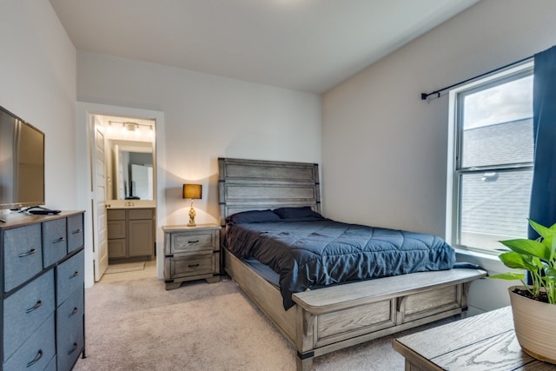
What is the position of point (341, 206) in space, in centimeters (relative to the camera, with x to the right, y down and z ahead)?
(99, 32, 400)

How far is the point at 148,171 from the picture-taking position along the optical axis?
4598mm

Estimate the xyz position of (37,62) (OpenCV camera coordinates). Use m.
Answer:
(-1.90, -0.97, 2.03)

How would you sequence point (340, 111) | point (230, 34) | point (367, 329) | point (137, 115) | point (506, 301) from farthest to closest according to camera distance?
point (340, 111)
point (137, 115)
point (230, 34)
point (506, 301)
point (367, 329)

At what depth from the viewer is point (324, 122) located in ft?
14.6

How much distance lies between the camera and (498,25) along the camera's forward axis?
7.10ft

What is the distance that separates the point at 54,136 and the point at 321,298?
2754mm

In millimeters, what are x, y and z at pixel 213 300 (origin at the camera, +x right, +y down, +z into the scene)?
(-685, 1214, 2721)

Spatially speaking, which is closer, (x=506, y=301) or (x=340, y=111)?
(x=506, y=301)

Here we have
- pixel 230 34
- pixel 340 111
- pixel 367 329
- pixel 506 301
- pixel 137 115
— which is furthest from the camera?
pixel 340 111

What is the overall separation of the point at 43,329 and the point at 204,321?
48.5 inches

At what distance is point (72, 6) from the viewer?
2332mm

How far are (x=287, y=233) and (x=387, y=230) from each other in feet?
3.56

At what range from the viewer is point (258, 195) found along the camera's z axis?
384 centimetres

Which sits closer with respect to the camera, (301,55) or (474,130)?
(474,130)

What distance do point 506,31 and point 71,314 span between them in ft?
12.4

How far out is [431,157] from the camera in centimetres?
269

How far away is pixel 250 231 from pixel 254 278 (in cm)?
50

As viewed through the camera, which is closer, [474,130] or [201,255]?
[474,130]

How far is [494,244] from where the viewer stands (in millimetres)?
2254

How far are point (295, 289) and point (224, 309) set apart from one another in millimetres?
1146

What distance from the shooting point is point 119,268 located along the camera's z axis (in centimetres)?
390

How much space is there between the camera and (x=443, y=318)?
218 centimetres
